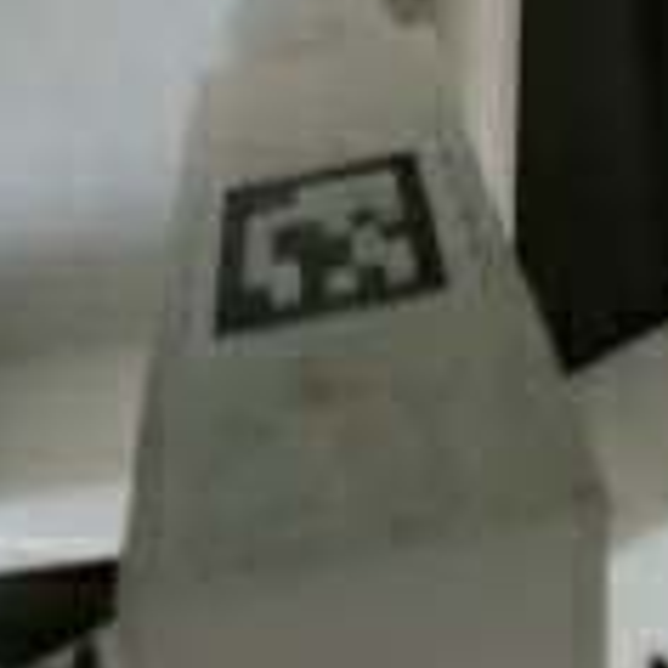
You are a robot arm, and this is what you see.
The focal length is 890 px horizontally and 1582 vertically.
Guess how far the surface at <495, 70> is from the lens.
120 mm from the camera.
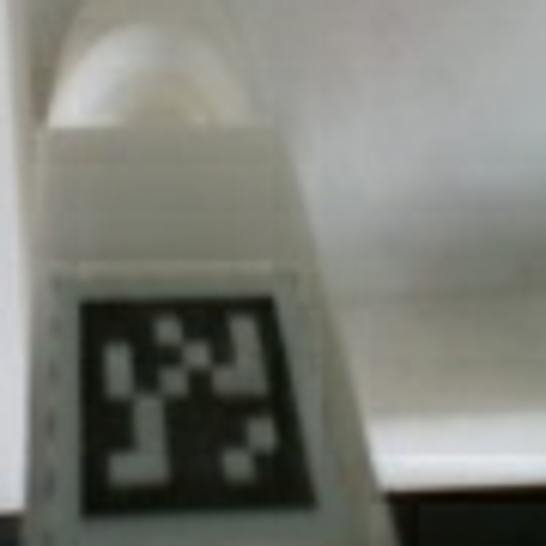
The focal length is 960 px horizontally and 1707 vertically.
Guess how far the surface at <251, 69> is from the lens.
159 mm from the camera.
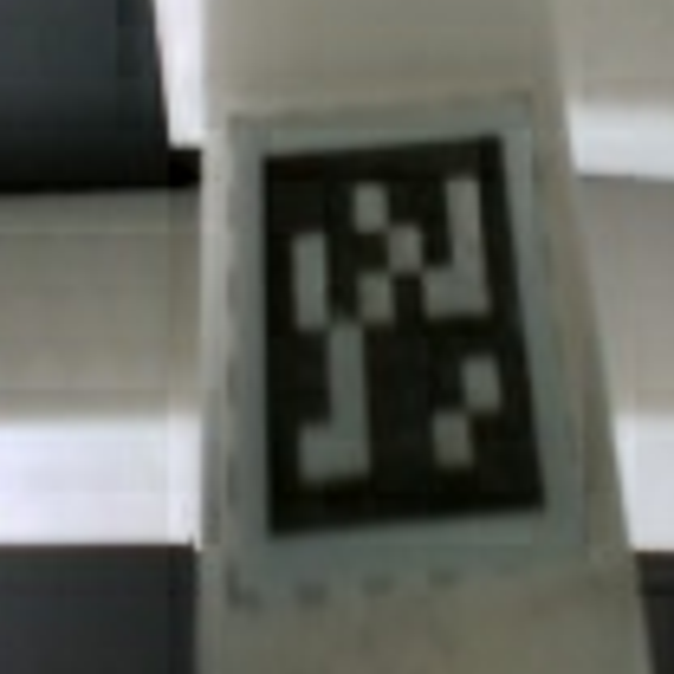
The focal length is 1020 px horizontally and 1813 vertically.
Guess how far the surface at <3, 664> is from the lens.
267 mm from the camera.
